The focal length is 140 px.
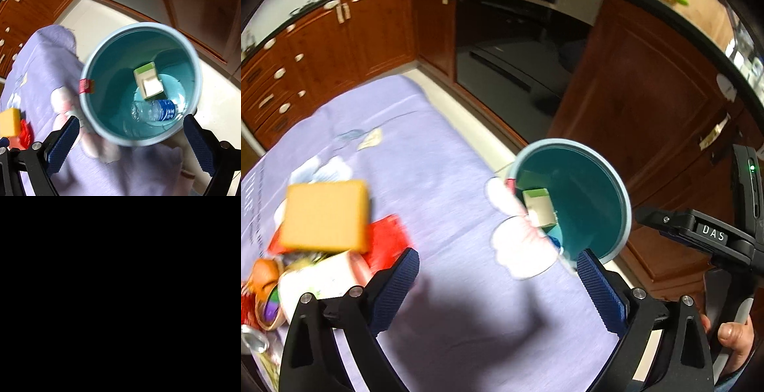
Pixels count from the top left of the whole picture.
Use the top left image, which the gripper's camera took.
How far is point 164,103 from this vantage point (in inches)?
14.72

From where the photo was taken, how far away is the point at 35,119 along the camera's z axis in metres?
0.269

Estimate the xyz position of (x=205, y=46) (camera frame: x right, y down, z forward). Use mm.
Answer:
(320, -187, 430)

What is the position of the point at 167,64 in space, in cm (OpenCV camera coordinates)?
(13.4, -9.4, 37.0)

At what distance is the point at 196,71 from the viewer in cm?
18.7

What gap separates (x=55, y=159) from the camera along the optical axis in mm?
74

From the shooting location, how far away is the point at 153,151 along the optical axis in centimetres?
26.3

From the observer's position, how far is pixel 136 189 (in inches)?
6.95

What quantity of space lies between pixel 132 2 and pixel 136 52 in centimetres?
43.2

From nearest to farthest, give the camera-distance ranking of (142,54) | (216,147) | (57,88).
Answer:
(216,147) < (57,88) < (142,54)

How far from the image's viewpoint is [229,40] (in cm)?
27.8

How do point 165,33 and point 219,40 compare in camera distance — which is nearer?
point 165,33

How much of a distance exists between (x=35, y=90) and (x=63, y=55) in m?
0.131

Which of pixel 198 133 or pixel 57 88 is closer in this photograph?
pixel 198 133

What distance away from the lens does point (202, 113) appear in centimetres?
53.6

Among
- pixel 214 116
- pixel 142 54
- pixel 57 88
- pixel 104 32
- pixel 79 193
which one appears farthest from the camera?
pixel 104 32

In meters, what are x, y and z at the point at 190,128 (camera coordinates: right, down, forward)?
(0.052, 0.025, 0.095)

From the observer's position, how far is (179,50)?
0.776ft

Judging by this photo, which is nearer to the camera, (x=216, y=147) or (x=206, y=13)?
(x=216, y=147)

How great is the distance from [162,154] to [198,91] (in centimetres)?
14.6

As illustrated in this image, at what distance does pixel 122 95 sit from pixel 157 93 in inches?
4.21

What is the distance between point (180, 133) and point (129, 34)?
49.1cm

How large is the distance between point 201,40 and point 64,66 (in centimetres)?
47.1
